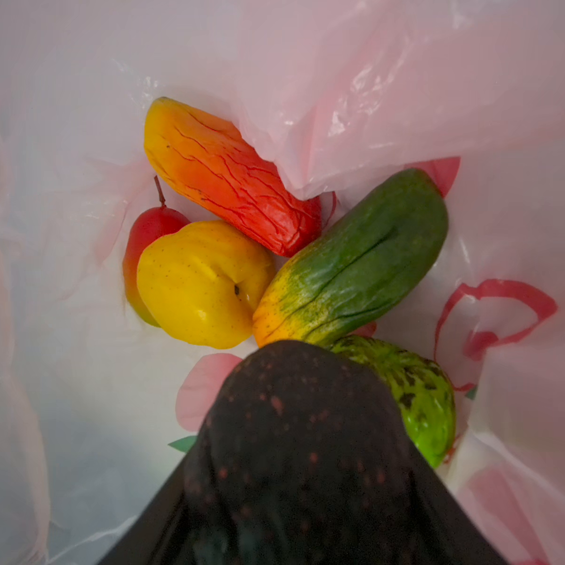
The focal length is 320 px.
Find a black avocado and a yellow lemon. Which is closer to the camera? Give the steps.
Black avocado: pixel (301, 439), depth ≈ 6.6 cm
Yellow lemon: pixel (197, 284), depth ≈ 16.3 cm
Compare the depths: 6.6 < 16.3
Closer: black avocado
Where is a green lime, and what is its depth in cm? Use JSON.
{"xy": [418, 401], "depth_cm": 14.1}
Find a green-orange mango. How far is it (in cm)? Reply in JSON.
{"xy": [354, 263], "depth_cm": 13.4}
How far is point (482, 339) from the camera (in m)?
0.155
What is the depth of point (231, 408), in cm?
7.1
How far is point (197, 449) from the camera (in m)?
0.069
